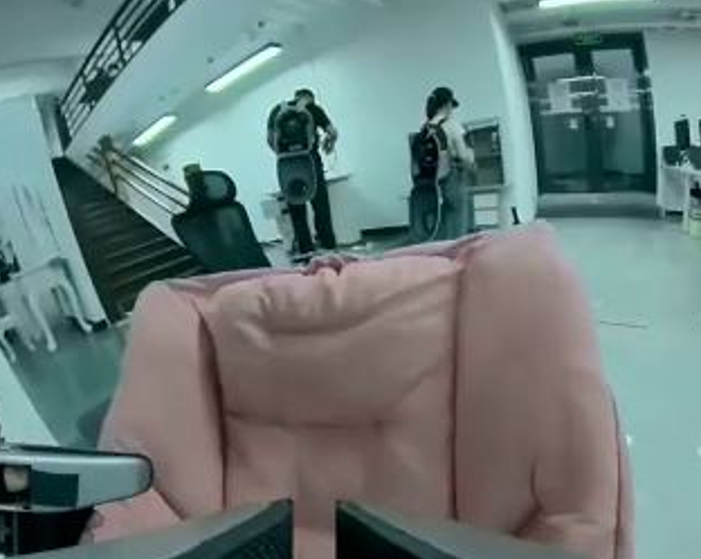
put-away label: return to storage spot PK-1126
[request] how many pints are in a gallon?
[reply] there are 8 pints in a gallon.
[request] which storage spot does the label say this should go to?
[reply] PK-1126
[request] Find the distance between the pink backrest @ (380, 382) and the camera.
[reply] about 0.410 m
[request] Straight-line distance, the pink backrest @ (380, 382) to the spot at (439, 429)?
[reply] about 0.096 m
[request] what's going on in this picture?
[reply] a padded pink chair fills the foreground of a bright indoor space, with two people wearing backpacks standing near the back wall beside a staircase.
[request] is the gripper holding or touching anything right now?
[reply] nothing that i can see
